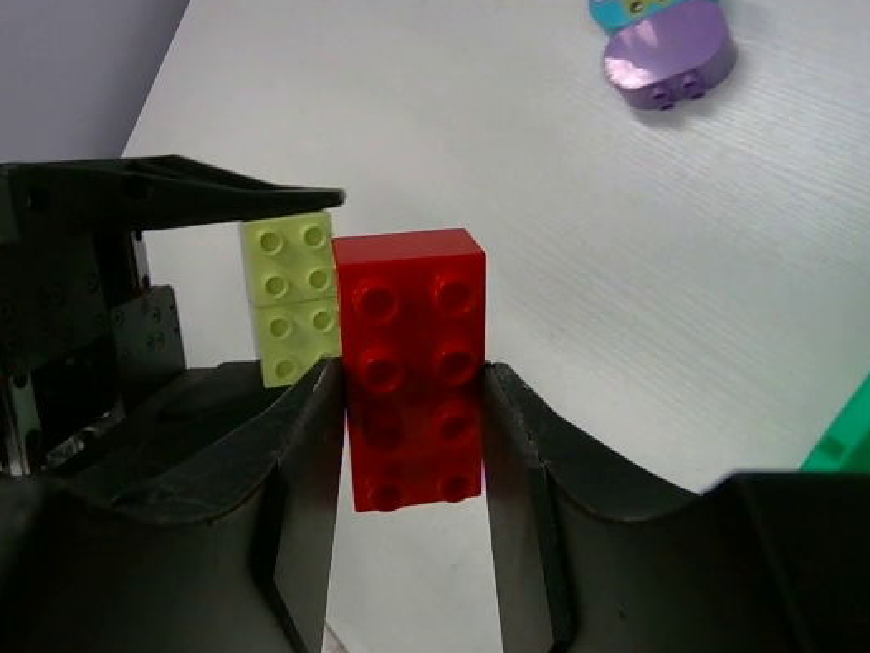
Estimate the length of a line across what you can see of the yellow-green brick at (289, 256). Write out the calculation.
Actual span ≈ 3.1 cm
Endpoints: (284, 216), (296, 301)
Apparent span = √((296 - 284)² + (301 - 216)²) = 86 px
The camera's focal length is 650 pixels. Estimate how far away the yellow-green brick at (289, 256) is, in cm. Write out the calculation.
Distance from the camera = focal length × actual span / apparent span = 650 × 3.1 / 86 = 23.4 cm
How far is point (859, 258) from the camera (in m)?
0.301
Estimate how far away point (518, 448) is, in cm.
9.2
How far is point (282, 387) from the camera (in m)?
0.244
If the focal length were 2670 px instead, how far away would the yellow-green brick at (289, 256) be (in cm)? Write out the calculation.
Distance from the camera = focal length × actual span / apparent span = 2670 × 3.1 / 86 = 96.2 cm
